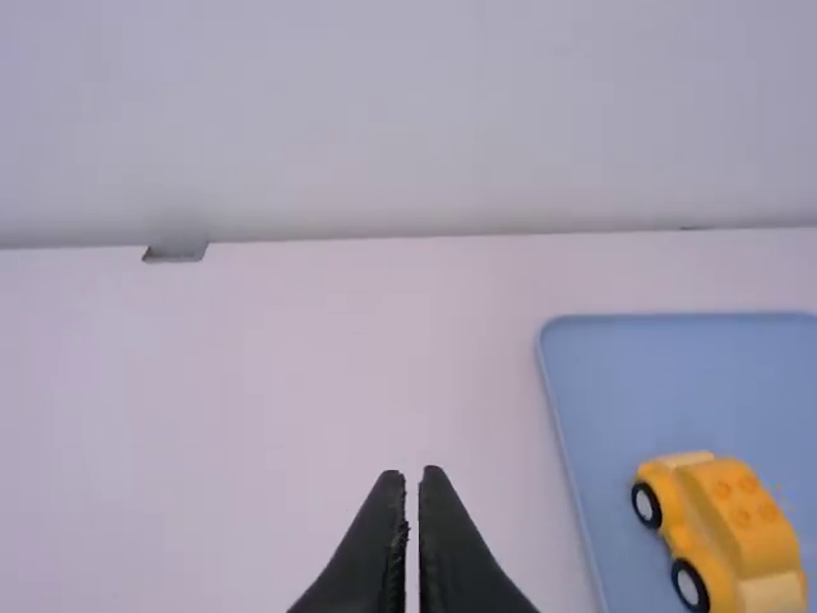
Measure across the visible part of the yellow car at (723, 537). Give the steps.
Physical span ≈ 6.7 cm
Edges: (671, 565), (780, 509)
Span in the image = √((780 - 671)² + (565 - 509)²) = 123 px
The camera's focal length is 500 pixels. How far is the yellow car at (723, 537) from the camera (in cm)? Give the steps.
Distance = focal length × physical span / span in the image = 500 × 6.7 / 123 = 27.2 cm
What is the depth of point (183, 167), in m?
0.51
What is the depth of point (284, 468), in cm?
35.6
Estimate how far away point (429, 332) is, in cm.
44.7
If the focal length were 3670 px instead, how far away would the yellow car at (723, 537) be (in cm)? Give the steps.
Distance = focal length × physical span / span in the image = 3670 × 6.7 / 123 = 199.9 cm
